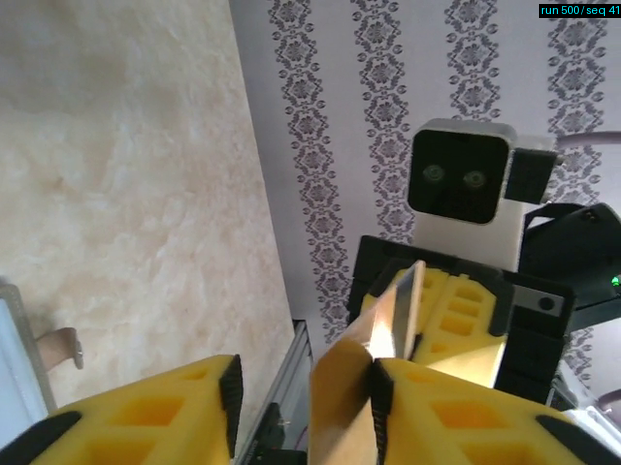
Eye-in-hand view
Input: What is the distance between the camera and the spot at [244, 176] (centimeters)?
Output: Around 55.3 cm.
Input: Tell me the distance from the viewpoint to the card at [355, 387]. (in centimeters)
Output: Maybe 8.9 cm.
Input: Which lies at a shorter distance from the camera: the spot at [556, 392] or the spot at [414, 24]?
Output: I'd say the spot at [556, 392].
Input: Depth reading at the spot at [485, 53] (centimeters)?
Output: Its depth is about 55.8 cm.
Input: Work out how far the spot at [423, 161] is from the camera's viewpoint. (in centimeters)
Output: The spot at [423, 161] sits about 17.8 cm away.
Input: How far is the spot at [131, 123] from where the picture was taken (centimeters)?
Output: That's 33.3 cm.
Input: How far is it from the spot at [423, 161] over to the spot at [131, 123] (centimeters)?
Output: Somewhere around 26.7 cm.
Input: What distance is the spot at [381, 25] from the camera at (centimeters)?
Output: It's about 58.0 cm away.
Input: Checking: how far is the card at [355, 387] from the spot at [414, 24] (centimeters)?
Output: Looks like 61.6 cm.
